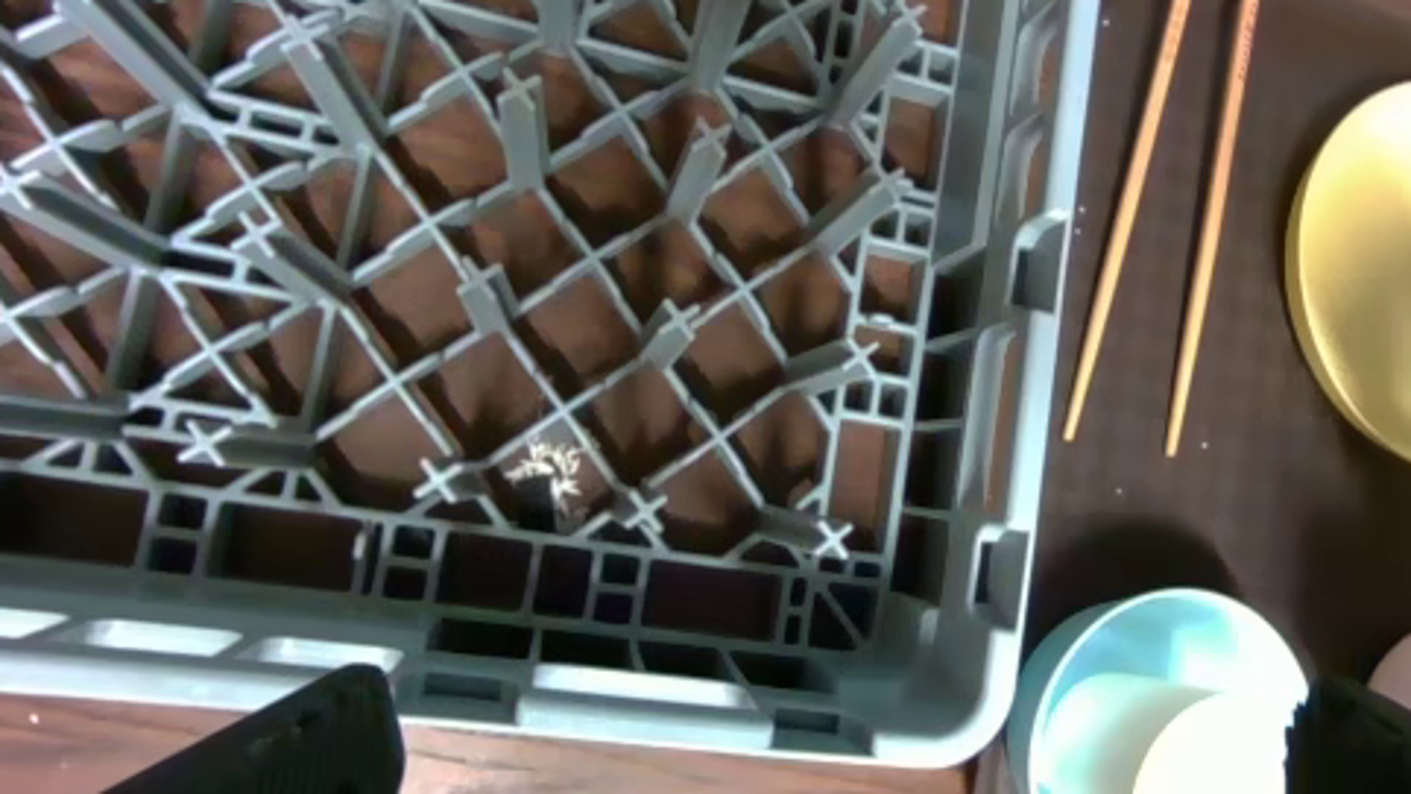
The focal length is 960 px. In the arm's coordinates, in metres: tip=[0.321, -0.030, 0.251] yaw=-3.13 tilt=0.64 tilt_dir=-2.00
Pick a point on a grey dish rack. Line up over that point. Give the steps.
Grey dish rack: pixel (159, 561)
Where the gripper would land: (628, 562)
Gap right in the picture ≈ -0.141 m
Gap up in the picture ≈ 0.002 m
Picture right, in the arm's axes = (cos(yaw), sin(yaw)) = (cos(-3.13), sin(-3.13)) = (-1.000, -0.012)
Picture up, in the arm's axes = (-sin(yaw), cos(yaw)) = (0.012, -1.000)
Move = gap right × picture right + gap up × picture up = -0.141 × (-1.000, -0.012) + 0.002 × (0.012, -1.000) = (0.141, 0.000) m
Target = tip + move = (0.321, -0.030) + (0.141, 0.000) = (0.462, -0.030) m
Distance to move = √(0.141² + 0.000²) = 0.141 m
Lined up before moving (within 0.02 m)? 0.141 ≥ 0.02, so no
